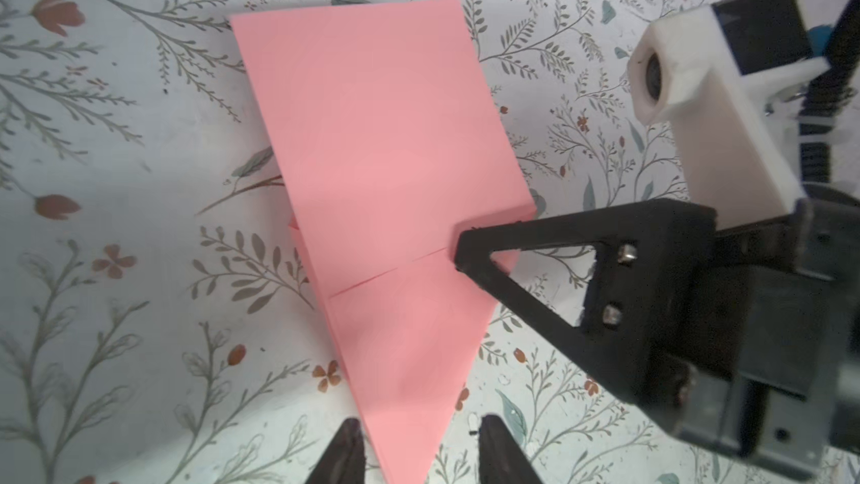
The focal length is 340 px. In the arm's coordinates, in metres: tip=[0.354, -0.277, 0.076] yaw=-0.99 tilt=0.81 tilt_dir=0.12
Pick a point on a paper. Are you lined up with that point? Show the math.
Paper: at (395, 155)
Going straight down, the gripper lands at: (367, 402)
Error right in the image ≈ 0.004 m
Error up in the image ≈ 0.097 m
Image right, in the arm's axes = (cos(yaw), sin(yaw)) = (cos(-0.99), sin(-0.99)) = (0.549, -0.836)
Image up, in the arm's axes = (-sin(yaw), cos(yaw)) = (0.836, 0.549)
Move = error right × image right + error up × image up = 0.004 × (0.549, -0.836) + 0.097 × (0.836, 0.549) = (0.083, 0.050) m
Target = tip + move = (0.354, -0.277) + (0.083, 0.050) = (0.437, -0.227) m
Distance to move = √(0.083² + 0.050²) = 0.097 m
Lined up (within 0.02 m)? 0.097 ≥ 0.02, so no
